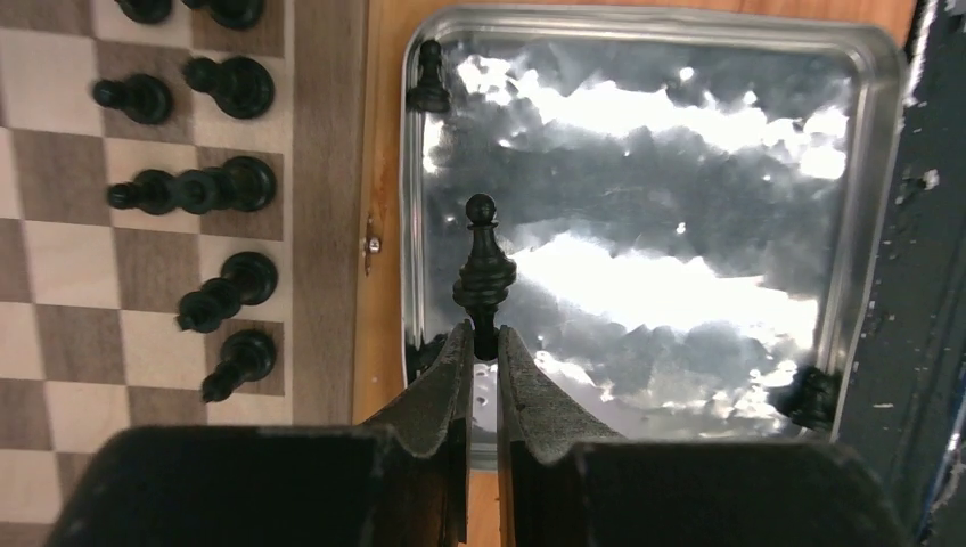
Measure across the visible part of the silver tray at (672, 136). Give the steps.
Physical size ≈ 19.8 cm
Edges: (402, 205), (878, 239)
Size in pixels = sqrt((878 - 402)^2 + (239 - 205)^2) = 477 px
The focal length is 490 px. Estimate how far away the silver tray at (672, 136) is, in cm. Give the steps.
Distance = focal length * physical size / size in pixels = 490 * 19.8 / 477 = 20.3 cm
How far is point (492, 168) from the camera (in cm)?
19.1
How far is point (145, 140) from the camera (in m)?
0.165
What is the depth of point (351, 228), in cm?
17.6
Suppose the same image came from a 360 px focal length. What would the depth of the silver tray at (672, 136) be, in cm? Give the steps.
Distance = focal length * physical size / size in pixels = 360 * 19.8 / 477 = 14.9 cm
